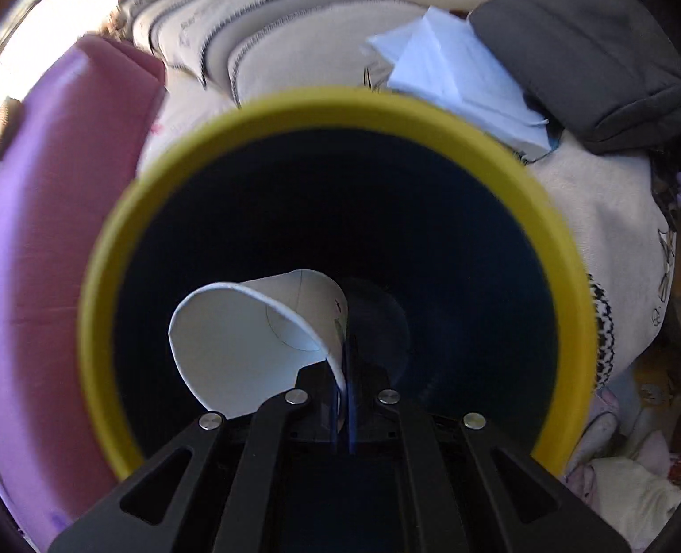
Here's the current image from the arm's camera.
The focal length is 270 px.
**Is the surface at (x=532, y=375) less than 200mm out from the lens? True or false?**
True.

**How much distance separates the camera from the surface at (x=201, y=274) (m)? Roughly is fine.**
0.14m.

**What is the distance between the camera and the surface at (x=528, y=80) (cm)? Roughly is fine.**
22cm.

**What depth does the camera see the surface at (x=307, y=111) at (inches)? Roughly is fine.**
4in.

